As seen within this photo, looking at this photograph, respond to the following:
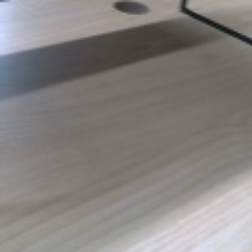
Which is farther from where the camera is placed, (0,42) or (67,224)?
(0,42)

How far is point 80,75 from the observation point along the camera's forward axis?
533 mm

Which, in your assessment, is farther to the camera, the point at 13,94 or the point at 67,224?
the point at 13,94

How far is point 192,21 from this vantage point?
74.1 centimetres

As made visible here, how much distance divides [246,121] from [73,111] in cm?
18.5

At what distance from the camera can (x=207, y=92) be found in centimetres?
53.8

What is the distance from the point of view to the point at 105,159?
408 millimetres

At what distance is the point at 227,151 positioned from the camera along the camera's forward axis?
0.445 metres

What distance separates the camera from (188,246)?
335 mm

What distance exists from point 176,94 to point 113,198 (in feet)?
0.642

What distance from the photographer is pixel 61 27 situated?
64.6 centimetres

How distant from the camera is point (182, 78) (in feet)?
1.854

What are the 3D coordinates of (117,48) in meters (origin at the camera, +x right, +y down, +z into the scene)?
(-0.012, -0.105, 0.611)

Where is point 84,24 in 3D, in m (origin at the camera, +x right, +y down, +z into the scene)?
(-0.064, -0.154, 0.673)

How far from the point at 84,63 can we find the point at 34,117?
0.460 ft

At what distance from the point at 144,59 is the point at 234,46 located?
157 millimetres

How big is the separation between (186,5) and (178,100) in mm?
320

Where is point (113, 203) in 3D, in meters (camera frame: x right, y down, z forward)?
(-0.011, 0.061, 0.362)

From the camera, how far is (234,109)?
51.5 centimetres

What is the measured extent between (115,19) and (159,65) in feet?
0.511
